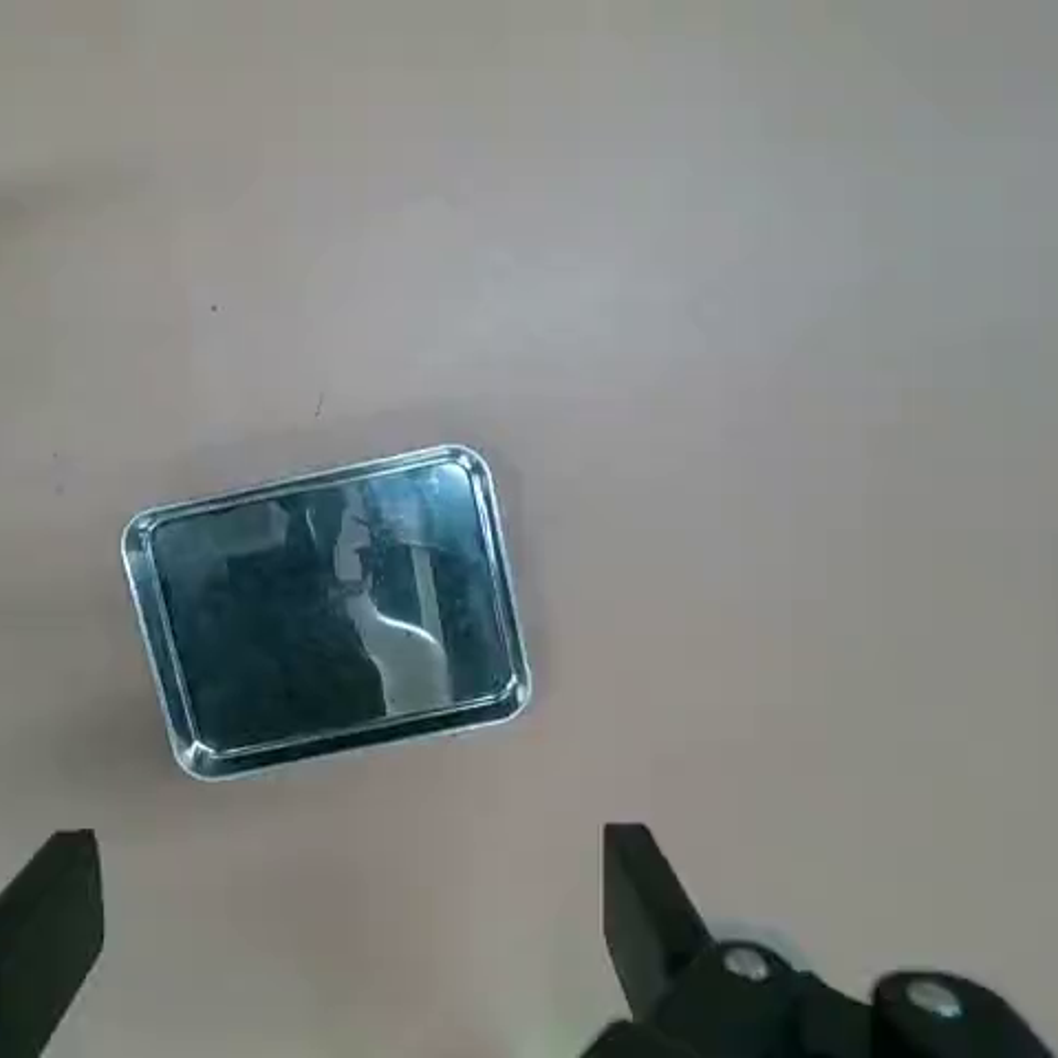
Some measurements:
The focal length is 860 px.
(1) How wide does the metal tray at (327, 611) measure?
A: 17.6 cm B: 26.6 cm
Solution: B
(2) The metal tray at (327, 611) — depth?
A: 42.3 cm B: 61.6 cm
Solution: B
